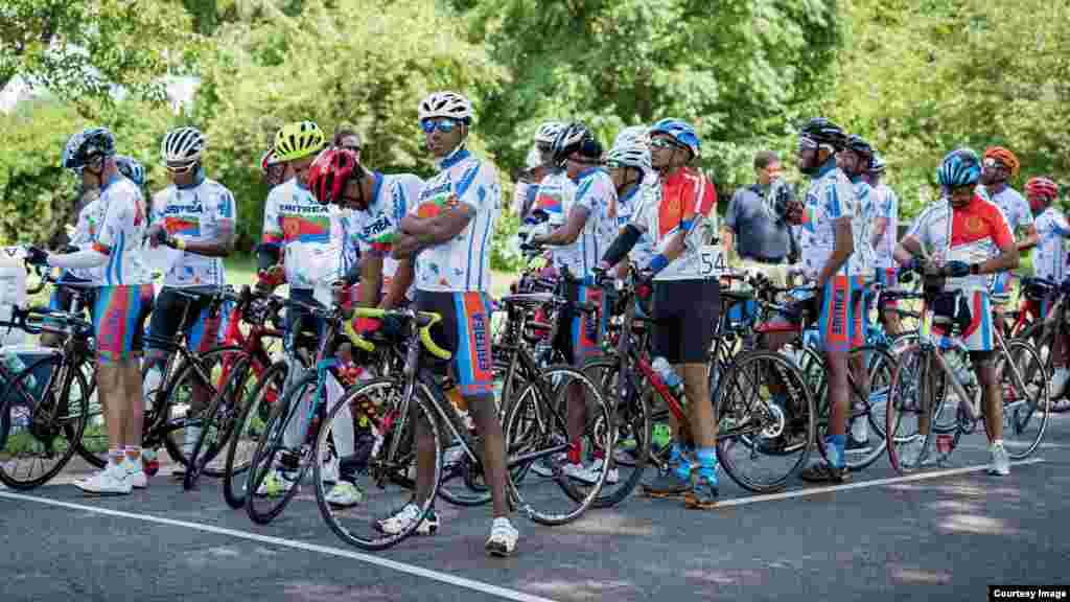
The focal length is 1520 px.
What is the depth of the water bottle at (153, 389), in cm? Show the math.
Edge pixels: (154, 365), (149, 410)
Actual size: about 28.8 cm
Size in pixels = sqrt((154 - 149)^2 + (410 - 365)^2) = 45 px
Depth = focal length * actual size / size in pixels = 1520 * 28.8 / 45 = 972.8 cm
